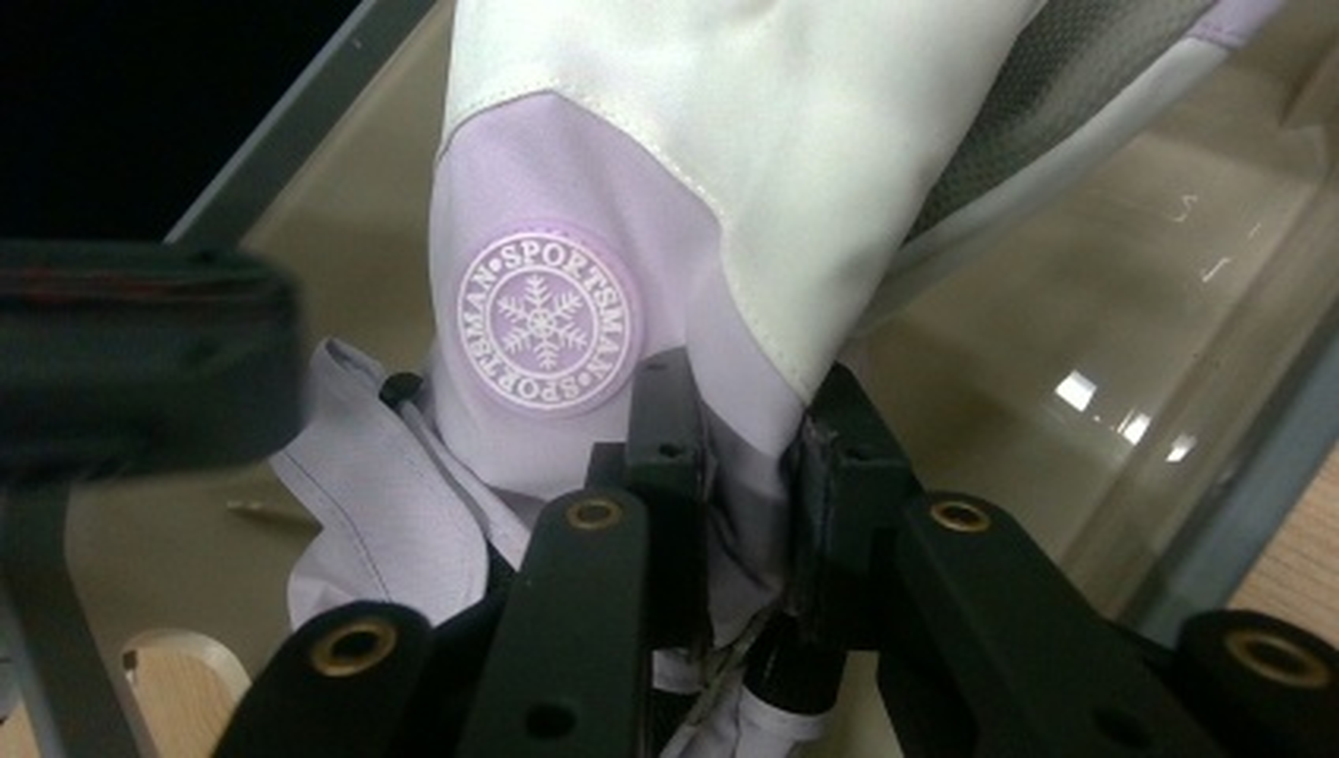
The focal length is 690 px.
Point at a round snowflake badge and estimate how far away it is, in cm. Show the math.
Pixel: (547, 323)
Edge pixels: (547, 232), (547, 409)
Size in the image = 409 − 232 = 177 px
True size ≈ 2.3 cm
Distance = focal length × true size / size in the image = 690 × 2.3 / 177 = 9.0 cm
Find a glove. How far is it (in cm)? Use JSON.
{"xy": [743, 522], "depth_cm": 8.8}
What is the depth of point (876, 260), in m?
0.08
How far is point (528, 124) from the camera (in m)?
0.08
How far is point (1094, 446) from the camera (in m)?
0.15
